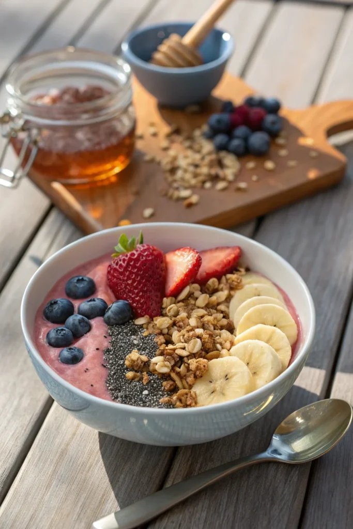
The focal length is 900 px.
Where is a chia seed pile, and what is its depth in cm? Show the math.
Position in the image: (119, 370)
Edge pixels: (122, 325), (140, 405)
Size in the image = sqrt((140 - 122)**2 + (405 - 325)**2) = 82 px
Actual size ~ 4.2 cm
Depth = focal length * actual size / size in the image = 900 * 4.2 / 82 = 46.1 cm
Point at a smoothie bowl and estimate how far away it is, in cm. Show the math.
Position in the image: (167, 330)
Edge pixels: (23, 328), (313, 335)
Size in the image = sqrt((313 - 23)**2 + (335 - 328)**2) = 290 px
Actual size ~ 15.2 cm
Depth = focal length * actual size / size in the image = 900 * 15.2 / 290 = 47.2 cm
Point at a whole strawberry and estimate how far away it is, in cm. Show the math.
Position in the image: (137, 276)
Edge pixels: (124, 234), (150, 316)
Size in the image = sqrt((150 - 124)**2 + (316 - 234)**2) = 86 px
Actual size ~ 4.7 cm
Depth = focal length * actual size / size in the image = 900 * 4.7 / 86 = 49.2 cm
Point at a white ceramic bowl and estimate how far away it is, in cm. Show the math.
Position in the image: (156, 417)
Edge pixels: (25, 341), (311, 341)
Size in the image = 311 - 25 = 286 px
Actual size ~ 14.0 cm
Depth = focal length * actual size / size in the image = 900 * 14.0 / 286 = 44.1 cm
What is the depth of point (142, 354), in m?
0.462
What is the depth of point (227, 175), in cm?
64.6
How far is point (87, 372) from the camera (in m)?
0.452
